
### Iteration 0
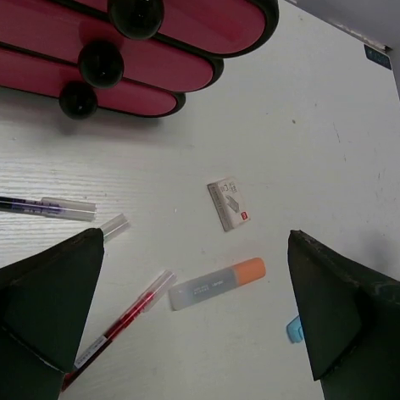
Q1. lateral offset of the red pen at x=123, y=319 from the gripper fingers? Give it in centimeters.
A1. Lining my fingers up with the red pen at x=123, y=319 takes a sideways move of 6.7 centimetres left.

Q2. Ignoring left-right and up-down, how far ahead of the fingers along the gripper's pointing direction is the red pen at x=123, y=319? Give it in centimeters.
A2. The along-axis distance from the fingertips to the red pen at x=123, y=319 works out to 2.1 centimetres.


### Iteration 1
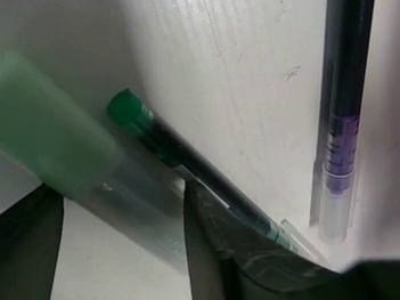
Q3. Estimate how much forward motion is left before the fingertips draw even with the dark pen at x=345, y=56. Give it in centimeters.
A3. Moving straight along its axis, the tool tip reaches the level of the dark pen at x=345, y=56 after 2.3 centimetres.


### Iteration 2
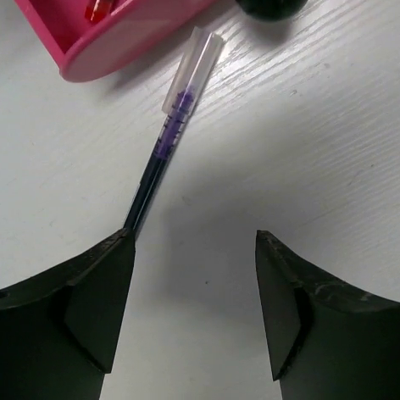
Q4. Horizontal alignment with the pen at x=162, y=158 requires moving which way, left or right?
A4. To grasp the pen at x=162, y=158, the jaws have to slide left.

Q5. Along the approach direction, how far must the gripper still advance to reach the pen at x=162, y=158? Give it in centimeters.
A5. Along the gripper's pointing direction, the pen at x=162, y=158 lies ahead of the fingertips by 4.8 centimetres.

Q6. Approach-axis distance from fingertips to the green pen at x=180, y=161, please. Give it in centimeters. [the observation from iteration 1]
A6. The gripper's remaining advance to be level with the green pen at x=180, y=161 is 0.7 centimetres.

